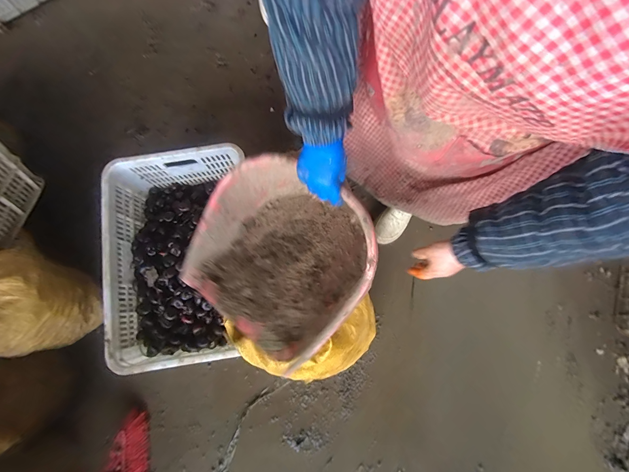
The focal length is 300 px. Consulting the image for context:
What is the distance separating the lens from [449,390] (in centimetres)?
107.8

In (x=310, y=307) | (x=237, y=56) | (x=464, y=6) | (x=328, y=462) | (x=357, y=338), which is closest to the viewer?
(x=464, y=6)

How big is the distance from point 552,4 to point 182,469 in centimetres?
136.5

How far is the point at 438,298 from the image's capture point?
1131 millimetres

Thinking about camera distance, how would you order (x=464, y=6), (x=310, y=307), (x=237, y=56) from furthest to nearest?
(x=237, y=56), (x=310, y=307), (x=464, y=6)

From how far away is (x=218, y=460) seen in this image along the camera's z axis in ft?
3.306

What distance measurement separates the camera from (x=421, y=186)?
632 millimetres

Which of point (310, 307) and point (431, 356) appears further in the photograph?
point (431, 356)

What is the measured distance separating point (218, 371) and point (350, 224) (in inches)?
29.78

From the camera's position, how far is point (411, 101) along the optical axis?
1.264ft

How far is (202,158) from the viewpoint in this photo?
92.6 centimetres

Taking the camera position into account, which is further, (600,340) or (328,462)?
(600,340)

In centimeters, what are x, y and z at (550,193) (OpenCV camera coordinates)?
(27.4, -4.9, 34.4)

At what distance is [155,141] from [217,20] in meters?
0.616

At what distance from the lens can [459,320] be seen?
112.0 centimetres

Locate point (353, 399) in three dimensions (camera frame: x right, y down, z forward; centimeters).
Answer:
(13.7, 57.7, 104.6)

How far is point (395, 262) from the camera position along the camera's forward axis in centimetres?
115.0

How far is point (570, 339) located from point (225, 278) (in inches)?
52.29

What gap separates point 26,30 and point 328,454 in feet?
7.096

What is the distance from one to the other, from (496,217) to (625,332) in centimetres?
125.6

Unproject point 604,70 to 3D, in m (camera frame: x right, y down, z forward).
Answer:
(0.150, -0.086, 0.153)

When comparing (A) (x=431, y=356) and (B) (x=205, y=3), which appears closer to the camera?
(A) (x=431, y=356)

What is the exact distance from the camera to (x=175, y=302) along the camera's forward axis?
0.852 m
